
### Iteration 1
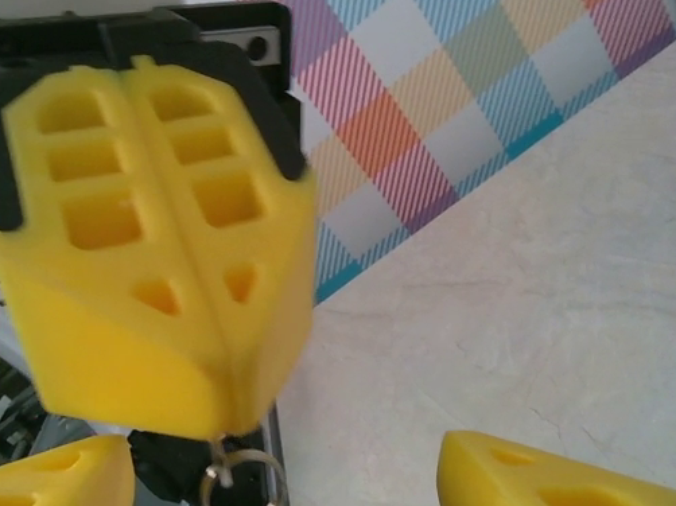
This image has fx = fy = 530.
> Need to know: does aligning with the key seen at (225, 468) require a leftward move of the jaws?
yes

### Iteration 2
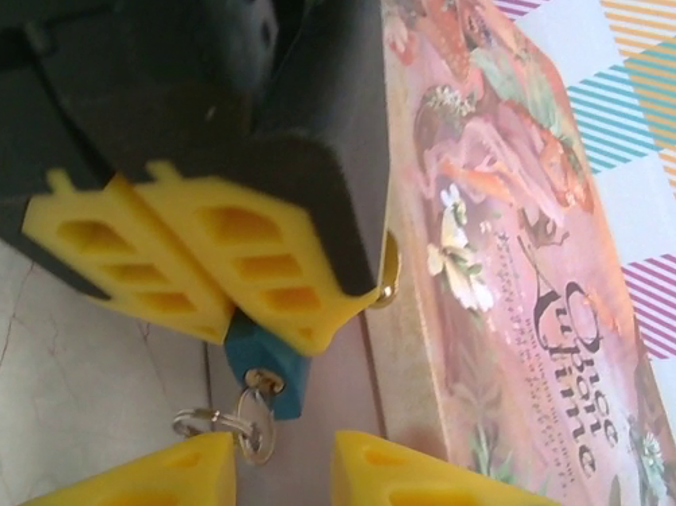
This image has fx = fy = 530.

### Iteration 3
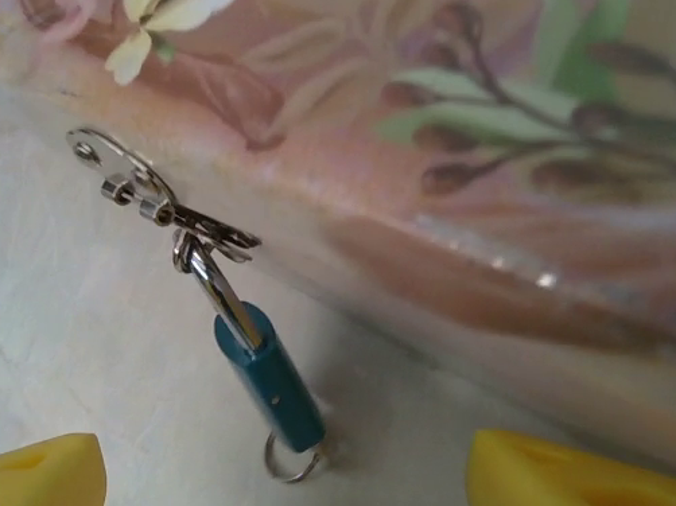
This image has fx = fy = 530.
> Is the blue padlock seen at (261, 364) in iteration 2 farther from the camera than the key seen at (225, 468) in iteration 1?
no
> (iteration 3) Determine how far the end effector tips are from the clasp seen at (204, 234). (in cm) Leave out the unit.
4.2
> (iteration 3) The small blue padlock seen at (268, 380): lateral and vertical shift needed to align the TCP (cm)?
0.3 to the left, 0.9 up
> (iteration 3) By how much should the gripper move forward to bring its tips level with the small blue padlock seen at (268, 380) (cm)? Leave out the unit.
1.1
